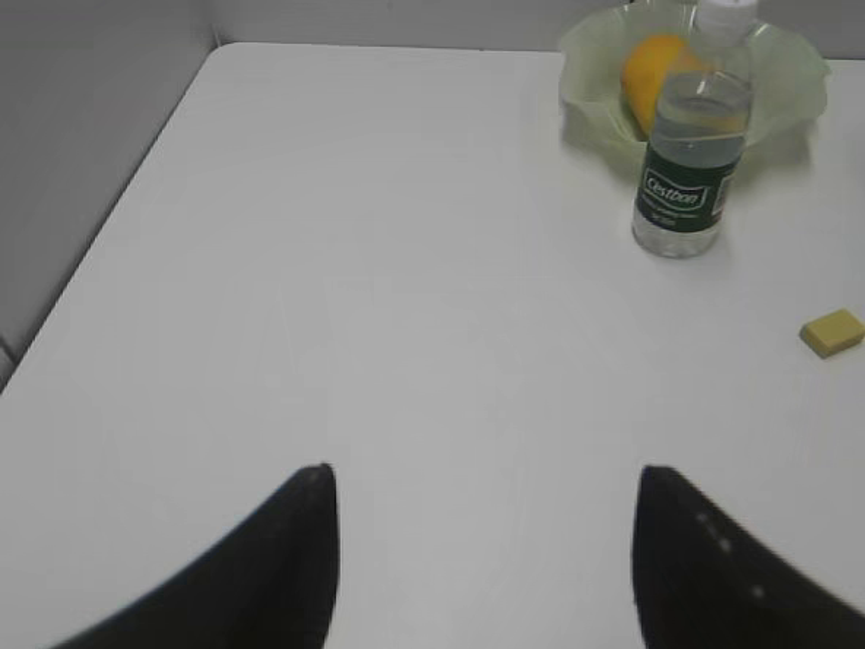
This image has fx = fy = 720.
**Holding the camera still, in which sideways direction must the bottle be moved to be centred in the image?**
Left.

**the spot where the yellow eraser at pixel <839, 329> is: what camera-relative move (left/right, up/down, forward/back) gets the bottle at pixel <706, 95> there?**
8.6 cm right, then 13.5 cm down, then 1.9 cm forward.

